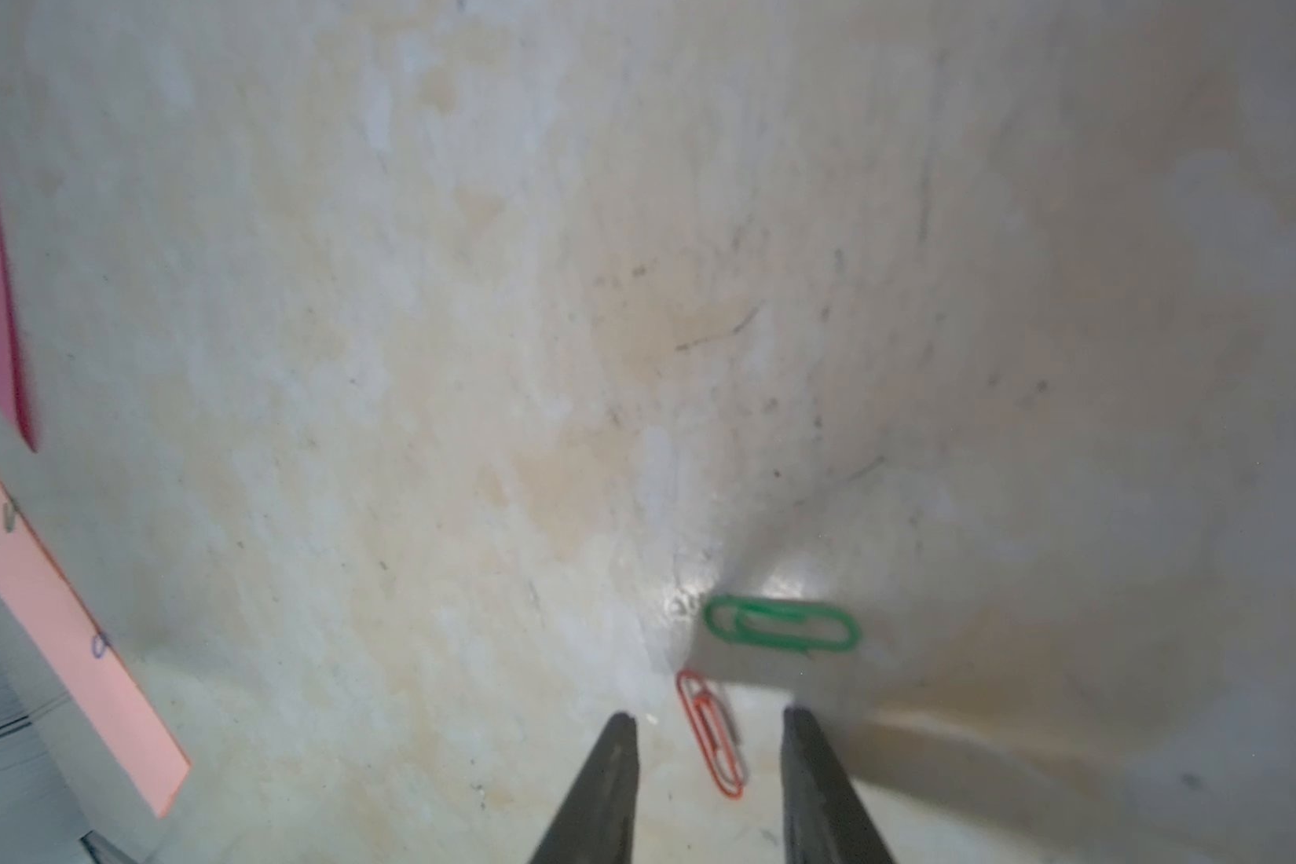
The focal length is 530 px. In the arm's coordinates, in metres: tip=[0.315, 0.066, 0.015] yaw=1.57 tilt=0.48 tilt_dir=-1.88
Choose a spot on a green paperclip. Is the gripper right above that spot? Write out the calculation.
Green paperclip: at (781, 622)
Going straight down, the gripper lands at: (728, 706)
Error right in the image ≈ 0.009 m
Error up in the image ≈ 0.021 m
Image right, in the arm's axes = (cos(yaw), sin(yaw)) = (cos(1.57), sin(1.57)) = (0.001, 1.000)
Image up, in the arm's axes = (-sin(yaw), cos(yaw)) = (-1.000, 0.001)
Move = error right * image right + error up * image up = 0.009 * (0.001, 1.000) + 0.021 * (-1.000, 0.001) = (-0.021, 0.009) m
Goal = tip + move = (0.315, 0.066) + (-0.021, 0.009) = (0.294, 0.075) m
Distance to move = sqrt((-0.021)^2 + 0.009^2) = 0.023 m
Lined up (within 0.02 m)? 0.023 >= 0.02, so no
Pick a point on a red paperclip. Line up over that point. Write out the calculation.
Red paperclip: at (712, 733)
Going straight down, the gripper lands at: (728, 706)
Error right in the image ≈ -0.004 m
Error up in the image ≈ -0.008 m
Image right, in the arm's axes = (cos(yaw), sin(yaw)) = (cos(1.57), sin(1.57)) = (0.001, 1.000)
Image up, in the arm's axes = (-sin(yaw), cos(yaw)) = (-1.000, 0.001)
Move = error right * image right + error up * image up = -0.004 * (0.001, 1.000) + (-0.008) * (-1.000, 0.001) = (0.008, -0.004) m
Goal = tip + move = (0.315, 0.066) + (0.008, -0.004) = (0.323, 0.062) m
Distance to move = sqrt(0.008^2 + (-0.004)^2) = 0.009 m
Lined up to begin with (within 0.02 m)? 0.009 < 0.02, so yes
